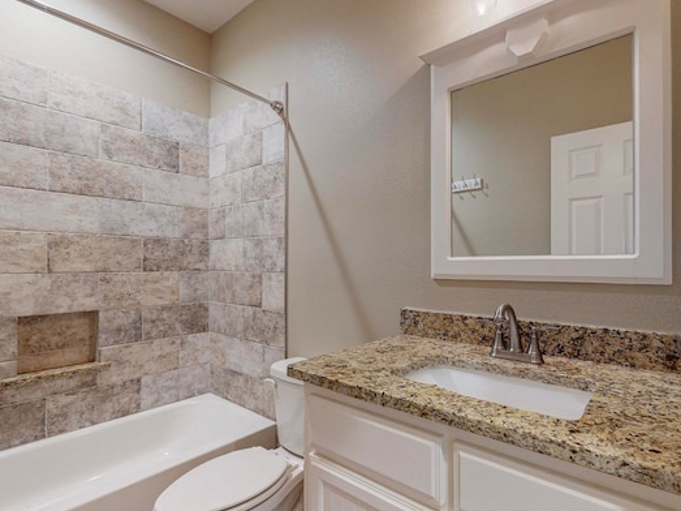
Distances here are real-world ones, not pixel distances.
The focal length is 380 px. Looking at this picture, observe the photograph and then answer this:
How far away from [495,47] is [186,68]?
4.72ft

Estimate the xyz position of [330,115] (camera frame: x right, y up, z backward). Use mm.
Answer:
(-44, 668, -1818)

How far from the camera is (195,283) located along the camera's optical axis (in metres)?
2.46

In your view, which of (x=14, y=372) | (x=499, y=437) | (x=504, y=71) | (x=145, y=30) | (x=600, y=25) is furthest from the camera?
(x=145, y=30)

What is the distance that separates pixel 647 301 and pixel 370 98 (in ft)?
4.16

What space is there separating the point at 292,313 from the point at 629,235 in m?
1.49

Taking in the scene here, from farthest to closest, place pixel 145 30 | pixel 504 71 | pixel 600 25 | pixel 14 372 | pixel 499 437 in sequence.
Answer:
pixel 145 30, pixel 14 372, pixel 504 71, pixel 600 25, pixel 499 437

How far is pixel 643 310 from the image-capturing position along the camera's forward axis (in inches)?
38.6

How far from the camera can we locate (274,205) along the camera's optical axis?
2091 mm

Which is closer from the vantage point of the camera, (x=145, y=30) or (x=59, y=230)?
(x=59, y=230)

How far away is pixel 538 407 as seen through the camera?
0.98m

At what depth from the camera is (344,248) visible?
1745mm

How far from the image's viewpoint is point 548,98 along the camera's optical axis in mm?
1172

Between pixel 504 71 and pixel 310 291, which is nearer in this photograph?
pixel 504 71

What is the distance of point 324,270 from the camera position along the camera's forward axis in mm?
1834

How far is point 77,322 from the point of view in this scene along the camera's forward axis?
2.06m

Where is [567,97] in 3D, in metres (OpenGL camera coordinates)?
(0.71, 0.49, -1.14)

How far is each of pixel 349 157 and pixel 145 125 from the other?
131cm

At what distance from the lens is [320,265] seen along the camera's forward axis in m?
1.85

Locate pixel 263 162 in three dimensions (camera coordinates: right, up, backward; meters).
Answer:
(-0.42, 0.52, -2.16)

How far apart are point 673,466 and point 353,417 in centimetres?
63

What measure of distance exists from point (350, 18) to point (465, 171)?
942 mm

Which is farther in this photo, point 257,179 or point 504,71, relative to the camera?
point 257,179
